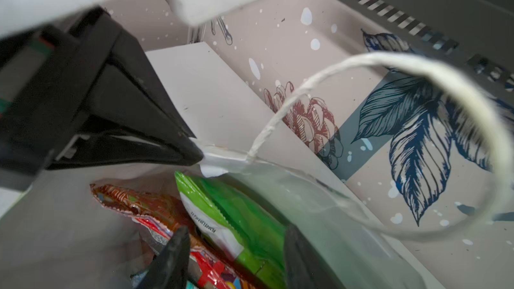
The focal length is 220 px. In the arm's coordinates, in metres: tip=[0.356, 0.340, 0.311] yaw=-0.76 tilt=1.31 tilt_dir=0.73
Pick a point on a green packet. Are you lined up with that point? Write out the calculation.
Green packet: at (231, 220)
Where the gripper would land if lowered straight down: (201, 288)
Error right in the image ≈ 0.014 m
Error up in the image ≈ 0.037 m
Image right, in the arm's axes = (cos(yaw), sin(yaw)) = (cos(-0.76), sin(-0.76)) = (0.725, -0.689)
Image up, in the arm's axes = (-sin(yaw), cos(yaw)) = (0.689, 0.725)
Move = error right × image right + error up × image up = 0.014 × (0.725, -0.689) + 0.037 × (0.689, 0.725) = (0.036, 0.017) m
Target = tip + move = (0.356, 0.340) + (0.036, 0.017) = (0.392, 0.357) m
Length of the move = √(0.036² + 0.017²) = 0.040 m
Lined up (within 0.02 m)? 0.040 ≥ 0.02, so no
